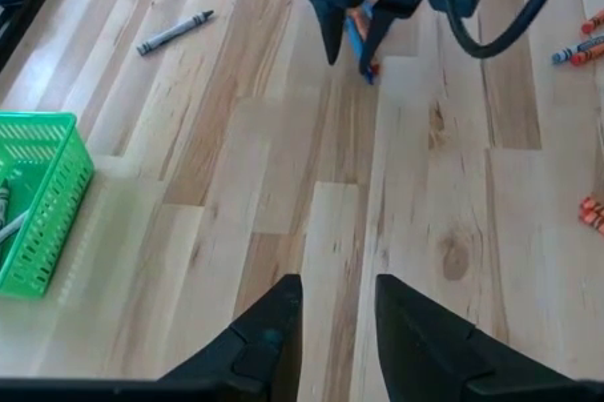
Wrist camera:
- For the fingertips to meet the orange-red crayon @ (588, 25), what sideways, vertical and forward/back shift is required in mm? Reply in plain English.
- In the tool frame, the orange-red crayon @ (588, 25) is offset from the fingertips by 247mm to the right, 91mm up and 327mm forward.
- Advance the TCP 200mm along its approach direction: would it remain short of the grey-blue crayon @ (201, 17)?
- Yes.
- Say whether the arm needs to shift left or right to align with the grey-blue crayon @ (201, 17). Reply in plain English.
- The grey-blue crayon @ (201, 17) is positioned to the gripper's left.
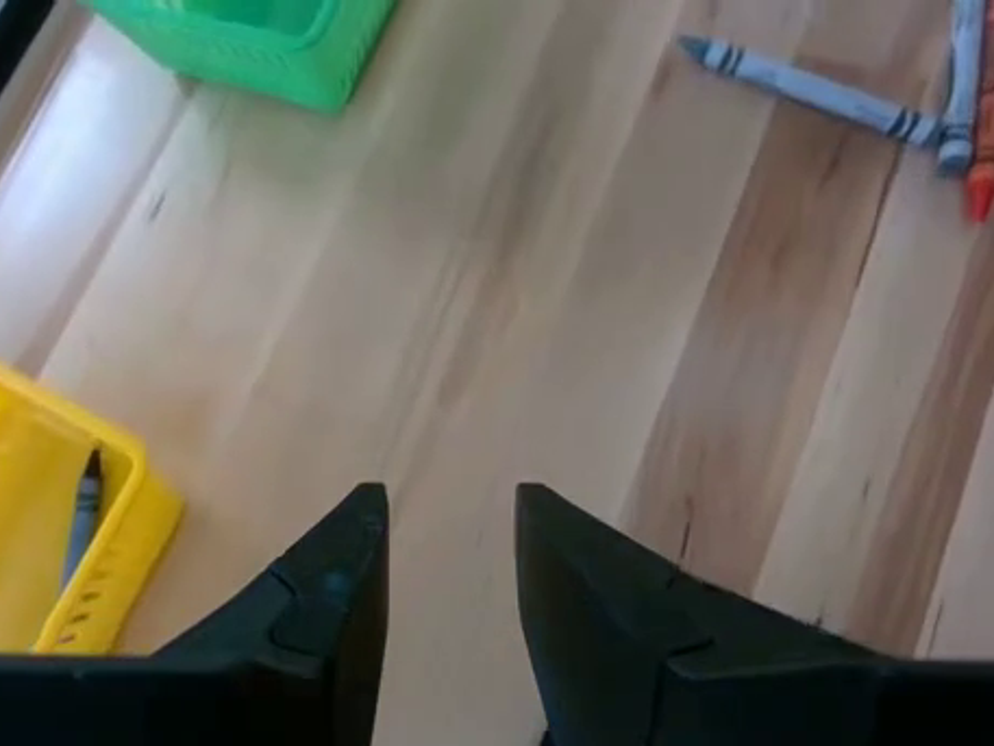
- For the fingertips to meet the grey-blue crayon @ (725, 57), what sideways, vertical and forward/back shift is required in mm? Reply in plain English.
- In the tool frame, the grey-blue crayon @ (725, 57) is offset from the fingertips by 110mm to the right, 85mm up and 184mm forward.
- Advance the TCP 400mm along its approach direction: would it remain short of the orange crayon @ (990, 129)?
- No.
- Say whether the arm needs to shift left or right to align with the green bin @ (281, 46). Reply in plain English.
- The green bin @ (281, 46) is positioned to the gripper's left.
